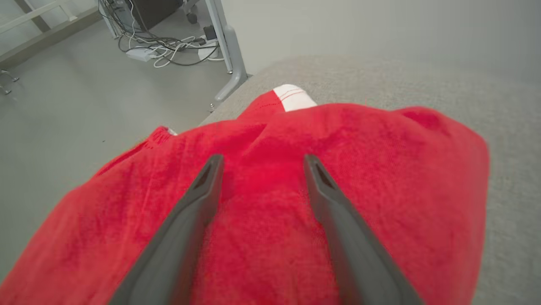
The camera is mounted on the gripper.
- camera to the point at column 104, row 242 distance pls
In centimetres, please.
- 8.6 centimetres
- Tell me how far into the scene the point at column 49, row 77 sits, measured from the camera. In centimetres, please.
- 136.1 centimetres
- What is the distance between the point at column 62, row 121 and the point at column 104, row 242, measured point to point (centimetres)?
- 133.2 centimetres
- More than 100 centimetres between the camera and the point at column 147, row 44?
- yes
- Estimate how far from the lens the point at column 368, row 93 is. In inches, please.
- 7.3 inches
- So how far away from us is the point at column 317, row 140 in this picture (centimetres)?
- 10.8 centimetres
